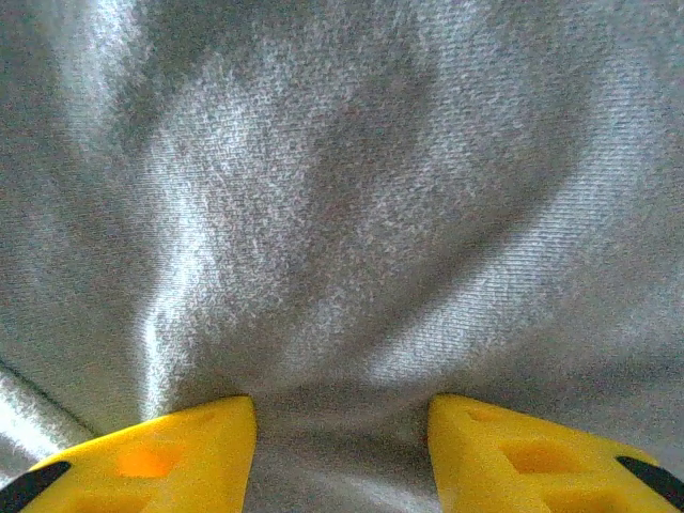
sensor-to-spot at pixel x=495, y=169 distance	71 millimetres
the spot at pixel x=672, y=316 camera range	81 millimetres
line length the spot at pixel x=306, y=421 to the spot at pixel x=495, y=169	64 millimetres
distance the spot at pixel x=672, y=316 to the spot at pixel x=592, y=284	19 millimetres
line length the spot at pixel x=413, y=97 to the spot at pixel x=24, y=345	92 millimetres
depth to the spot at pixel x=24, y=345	88 millimetres
